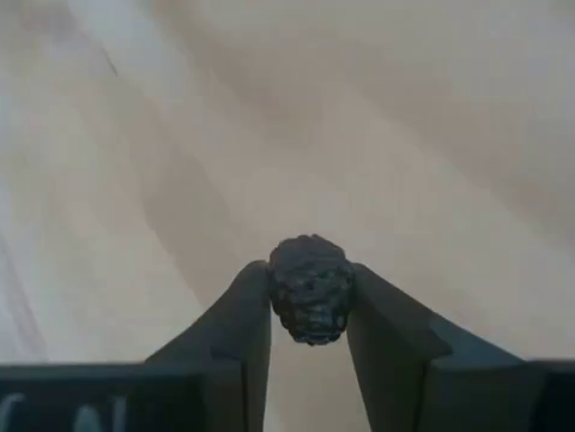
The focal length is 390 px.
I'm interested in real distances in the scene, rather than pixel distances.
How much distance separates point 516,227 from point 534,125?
4.9cm

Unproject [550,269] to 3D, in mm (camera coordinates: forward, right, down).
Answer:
(156, 105, 21)

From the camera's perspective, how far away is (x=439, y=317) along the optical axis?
7.2 cm

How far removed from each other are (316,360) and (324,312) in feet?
0.307

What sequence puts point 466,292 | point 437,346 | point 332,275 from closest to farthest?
1. point 437,346
2. point 332,275
3. point 466,292

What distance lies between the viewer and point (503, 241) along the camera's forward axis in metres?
0.164

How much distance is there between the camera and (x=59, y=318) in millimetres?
223

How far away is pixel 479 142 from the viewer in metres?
0.180

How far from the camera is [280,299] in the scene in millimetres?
89

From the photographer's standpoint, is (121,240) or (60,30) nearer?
(121,240)

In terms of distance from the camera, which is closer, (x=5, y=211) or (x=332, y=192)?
(x=332, y=192)

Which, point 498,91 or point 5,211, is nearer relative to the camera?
point 498,91

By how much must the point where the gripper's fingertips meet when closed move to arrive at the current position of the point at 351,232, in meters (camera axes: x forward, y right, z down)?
(0.076, 0.022, -0.011)

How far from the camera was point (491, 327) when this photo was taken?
0.511ft

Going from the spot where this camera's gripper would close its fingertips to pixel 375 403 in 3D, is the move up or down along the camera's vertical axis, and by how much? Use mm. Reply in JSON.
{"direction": "down", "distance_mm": 22}

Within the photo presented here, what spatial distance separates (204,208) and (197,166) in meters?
0.028

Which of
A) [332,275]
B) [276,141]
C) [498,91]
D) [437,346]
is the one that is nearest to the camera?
[437,346]

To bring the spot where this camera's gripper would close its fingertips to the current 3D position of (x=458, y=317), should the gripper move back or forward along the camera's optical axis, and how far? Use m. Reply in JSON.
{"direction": "forward", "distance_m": 0.051}

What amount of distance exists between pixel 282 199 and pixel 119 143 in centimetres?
12.6

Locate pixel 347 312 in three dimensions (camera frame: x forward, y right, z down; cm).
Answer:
(9.2, 1.4, 2.3)

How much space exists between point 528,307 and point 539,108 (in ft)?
0.296

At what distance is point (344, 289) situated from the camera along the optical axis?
9.1 cm

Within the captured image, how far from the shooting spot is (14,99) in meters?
0.306

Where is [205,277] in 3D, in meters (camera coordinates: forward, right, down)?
(0.202, -0.043, 0.032)

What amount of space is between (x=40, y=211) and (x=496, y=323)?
0.275 meters

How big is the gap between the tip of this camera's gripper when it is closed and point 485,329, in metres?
0.089

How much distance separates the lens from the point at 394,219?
0.181 metres
